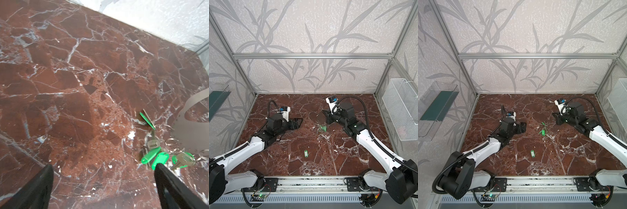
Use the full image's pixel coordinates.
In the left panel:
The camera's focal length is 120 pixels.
Which way, and how far, should the hand shift sideways to be centered on the dangling green-tagged silver keys seen at (x=160, y=157)?
Right: 12.1 centimetres

Would the hand remain short of the dangling green-tagged silver keys seen at (x=160, y=157) following a 24 centimetres forward move along its axis? Yes or no?
No

